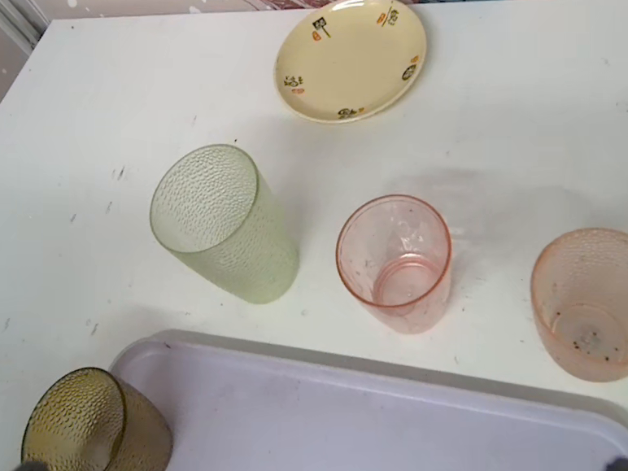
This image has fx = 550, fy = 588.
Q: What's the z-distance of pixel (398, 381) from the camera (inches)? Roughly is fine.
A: 15 inches
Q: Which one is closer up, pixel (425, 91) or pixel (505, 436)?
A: Pixel (505, 436)
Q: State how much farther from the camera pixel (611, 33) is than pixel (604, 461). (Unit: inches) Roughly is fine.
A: 5 inches
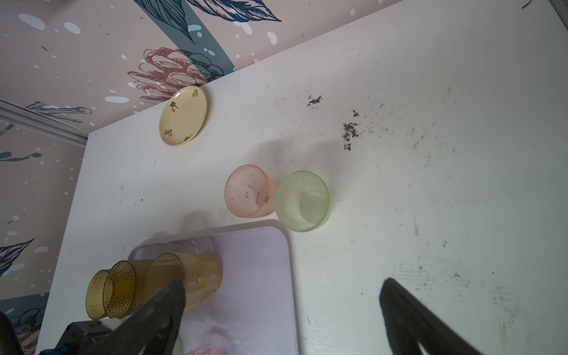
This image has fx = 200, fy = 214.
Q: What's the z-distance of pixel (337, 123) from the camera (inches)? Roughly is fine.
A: 14 inches
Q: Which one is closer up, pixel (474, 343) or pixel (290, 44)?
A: Pixel (474, 343)
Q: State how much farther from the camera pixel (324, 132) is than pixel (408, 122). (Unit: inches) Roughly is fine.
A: 2 inches
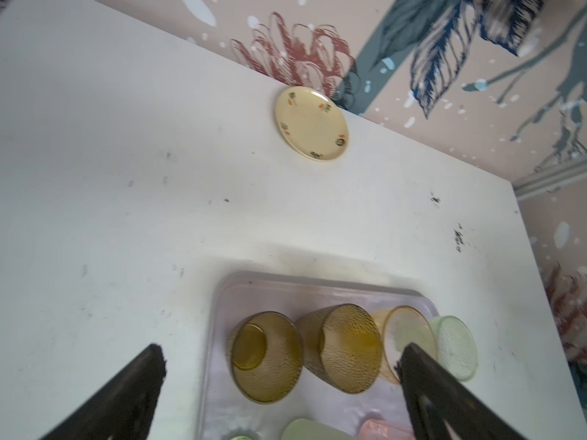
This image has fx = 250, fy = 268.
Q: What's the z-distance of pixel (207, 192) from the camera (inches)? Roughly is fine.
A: 13 inches
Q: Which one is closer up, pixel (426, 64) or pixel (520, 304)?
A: Pixel (426, 64)
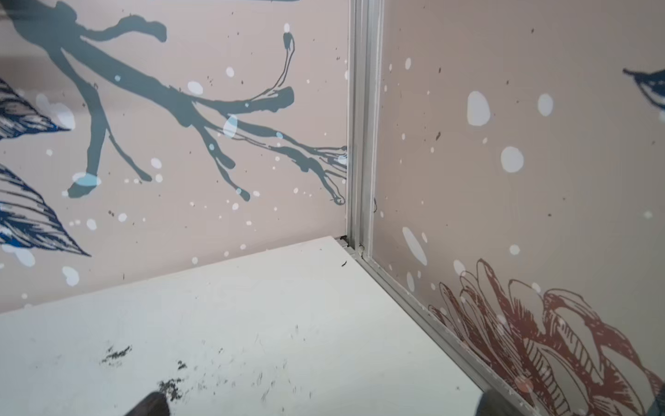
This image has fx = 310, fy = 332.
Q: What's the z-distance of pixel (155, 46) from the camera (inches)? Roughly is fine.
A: 16 inches
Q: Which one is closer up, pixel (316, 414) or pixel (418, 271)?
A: Pixel (316, 414)
